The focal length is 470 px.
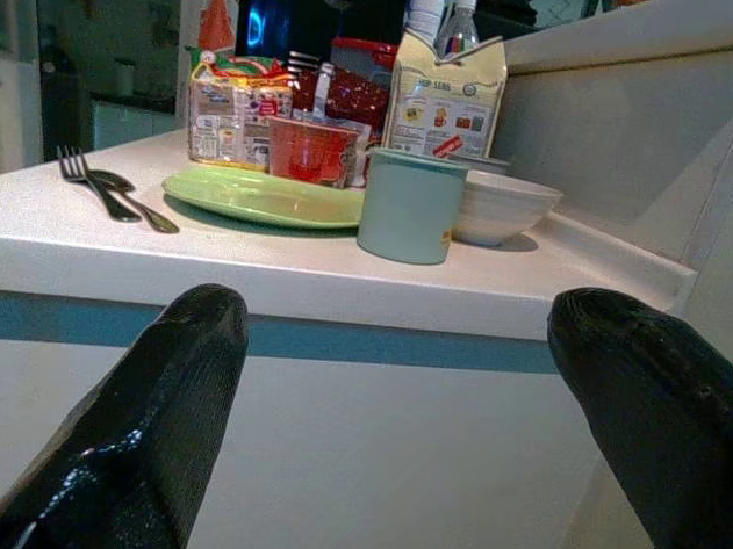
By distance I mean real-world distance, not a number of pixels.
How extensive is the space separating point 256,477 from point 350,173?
1.483 ft

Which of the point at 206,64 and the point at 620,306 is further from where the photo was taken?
the point at 206,64

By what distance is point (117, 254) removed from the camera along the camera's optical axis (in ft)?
0.96

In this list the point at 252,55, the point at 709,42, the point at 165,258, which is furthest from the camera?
the point at 252,55

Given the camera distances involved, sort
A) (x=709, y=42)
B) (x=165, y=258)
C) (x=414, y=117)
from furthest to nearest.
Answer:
(x=414, y=117) → (x=709, y=42) → (x=165, y=258)

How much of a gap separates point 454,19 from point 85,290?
2.160 ft

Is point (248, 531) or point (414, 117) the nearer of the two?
point (248, 531)

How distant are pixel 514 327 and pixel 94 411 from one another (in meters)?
0.34

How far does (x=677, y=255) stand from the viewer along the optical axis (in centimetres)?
39.8

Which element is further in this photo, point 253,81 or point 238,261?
point 253,81

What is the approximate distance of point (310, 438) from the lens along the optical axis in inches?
15.18

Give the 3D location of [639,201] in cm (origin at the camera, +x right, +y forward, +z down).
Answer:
(25.9, 44.5, -7.0)

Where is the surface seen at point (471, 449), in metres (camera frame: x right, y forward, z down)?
(0.093, 0.419, 0.156)

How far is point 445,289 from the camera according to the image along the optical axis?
34.1 cm

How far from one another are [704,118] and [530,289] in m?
0.20

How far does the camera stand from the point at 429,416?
0.40m

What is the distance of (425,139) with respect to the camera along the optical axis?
2.184 ft

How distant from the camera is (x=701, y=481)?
6.3 cm

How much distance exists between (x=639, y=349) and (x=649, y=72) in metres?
0.48

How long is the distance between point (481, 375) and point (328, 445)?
5.49 inches

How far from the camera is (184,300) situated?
89mm

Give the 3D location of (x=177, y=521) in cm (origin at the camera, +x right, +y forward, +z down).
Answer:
(-2.7, 6.6, 3.5)

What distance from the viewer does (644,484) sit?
0.07 meters
